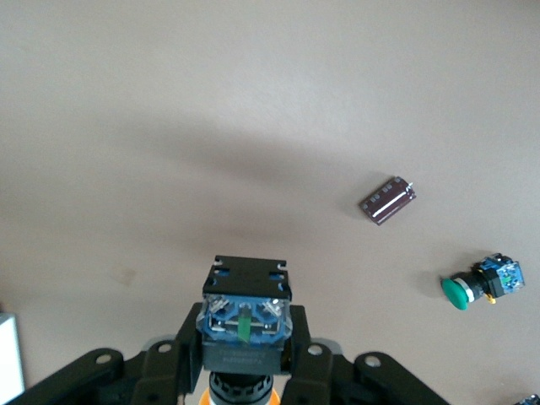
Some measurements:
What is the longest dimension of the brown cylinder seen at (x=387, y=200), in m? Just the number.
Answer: 0.054
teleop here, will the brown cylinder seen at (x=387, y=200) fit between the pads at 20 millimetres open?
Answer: Nope.
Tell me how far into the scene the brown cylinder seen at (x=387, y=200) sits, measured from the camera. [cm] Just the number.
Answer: 34.3
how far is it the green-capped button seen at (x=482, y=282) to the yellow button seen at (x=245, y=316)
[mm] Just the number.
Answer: 349
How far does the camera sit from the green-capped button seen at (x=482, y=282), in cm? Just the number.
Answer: 36.8
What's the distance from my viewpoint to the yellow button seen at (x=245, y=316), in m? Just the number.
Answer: 0.128
